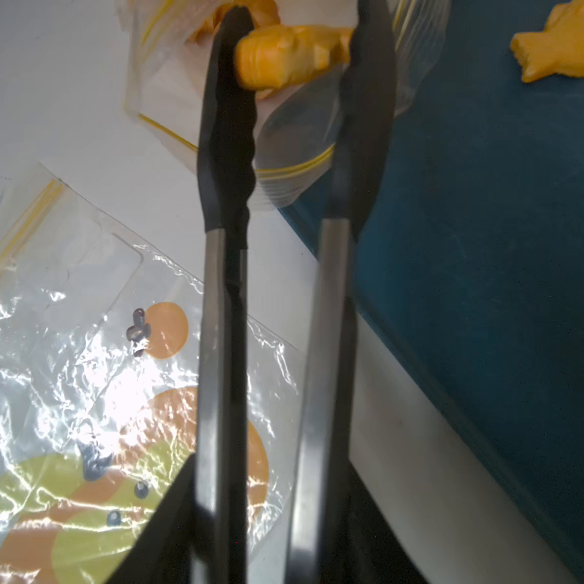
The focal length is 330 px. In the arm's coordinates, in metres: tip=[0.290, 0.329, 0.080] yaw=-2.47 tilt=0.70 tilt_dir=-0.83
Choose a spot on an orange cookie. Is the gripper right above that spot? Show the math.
Orange cookie: at (291, 52)
Spot straight below the gripper: (262, 473)
Offset right in the image ≈ 0.009 m
Offset up in the image ≈ 0.110 m
Image right, in the arm's axes = (cos(yaw), sin(yaw)) = (cos(-2.47), sin(-2.47)) = (-0.783, -0.622)
Image up, in the arm's axes = (-sin(yaw), cos(yaw)) = (0.622, -0.783)
Move = offset right · image right + offset up · image up = 0.009 · (-0.783, -0.622) + 0.110 · (0.622, -0.783) = (0.061, -0.092) m
Goal = tip + move = (0.290, 0.329) + (0.061, -0.092) = (0.351, 0.237) m
Distance to move = √(0.061² + (-0.092)²) = 0.110 m
Lined up (within 0.02 m)? 0.110 ≥ 0.02, so no
